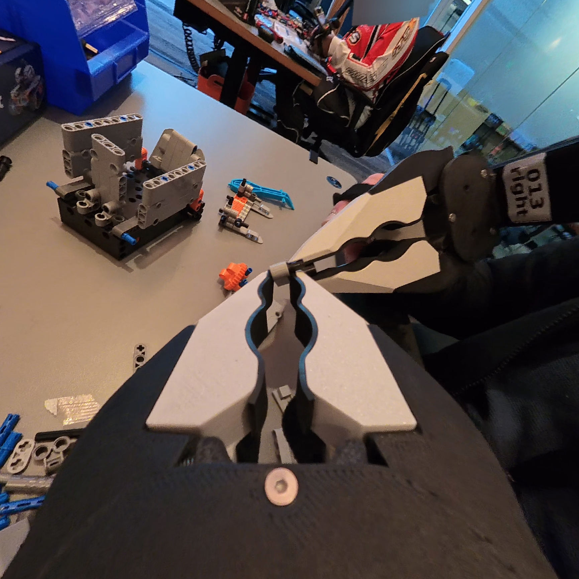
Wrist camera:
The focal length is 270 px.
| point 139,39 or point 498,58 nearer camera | Point 139,39. |
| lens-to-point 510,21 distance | 2.7 metres. |
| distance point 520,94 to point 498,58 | 0.7 metres. |
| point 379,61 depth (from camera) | 1.5 metres. |
